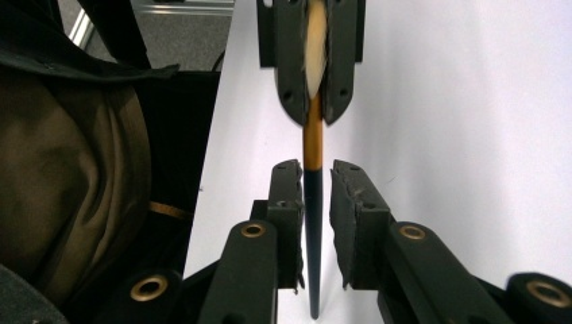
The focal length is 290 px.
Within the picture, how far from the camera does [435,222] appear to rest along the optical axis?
19.5 centimetres

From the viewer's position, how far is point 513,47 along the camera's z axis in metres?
0.248

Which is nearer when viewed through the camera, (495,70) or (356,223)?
(356,223)

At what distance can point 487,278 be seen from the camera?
180mm

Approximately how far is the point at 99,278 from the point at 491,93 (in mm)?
378

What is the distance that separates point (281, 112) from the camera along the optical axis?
232 millimetres

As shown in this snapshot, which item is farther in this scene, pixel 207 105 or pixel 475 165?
pixel 207 105

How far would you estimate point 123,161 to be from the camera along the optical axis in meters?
0.302

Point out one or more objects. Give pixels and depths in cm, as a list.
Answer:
- paintbrush [310, 182]: 9.7 cm

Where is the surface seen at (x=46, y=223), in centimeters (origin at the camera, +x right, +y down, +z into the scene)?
(-20.2, 5.2, 24.5)

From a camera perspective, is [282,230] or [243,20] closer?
[282,230]

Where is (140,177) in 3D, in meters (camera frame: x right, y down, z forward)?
(-0.157, 0.017, 0.316)

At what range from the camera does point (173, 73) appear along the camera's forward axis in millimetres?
413

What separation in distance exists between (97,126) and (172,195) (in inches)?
4.10

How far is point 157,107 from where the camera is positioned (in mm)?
363

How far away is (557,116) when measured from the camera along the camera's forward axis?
0.221 m

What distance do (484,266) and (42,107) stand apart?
370 mm

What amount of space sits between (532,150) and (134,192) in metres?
0.352
